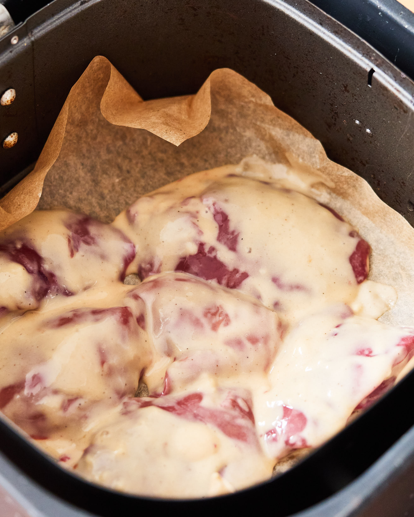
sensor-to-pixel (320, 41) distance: 324 millimeters
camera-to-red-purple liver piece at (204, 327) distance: 335 millimeters
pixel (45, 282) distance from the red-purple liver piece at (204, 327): 70 millimeters
